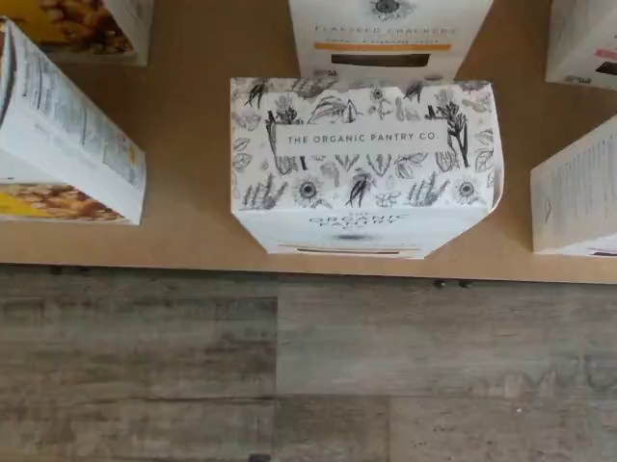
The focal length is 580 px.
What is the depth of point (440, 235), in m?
0.331
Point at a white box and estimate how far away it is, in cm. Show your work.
Position in the image: (380, 170)
Edges: (231, 165), (502, 171)
Size in pixels = sqrt((502 - 231)^2 + (171 - 165)^2) = 271 px
Real size ≈ 12.2 cm
Depth = focal length * real size / size in pixels = 580 * 12.2 / 271 = 26.1 cm
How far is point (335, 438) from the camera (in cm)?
49.2
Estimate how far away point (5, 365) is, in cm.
50.5
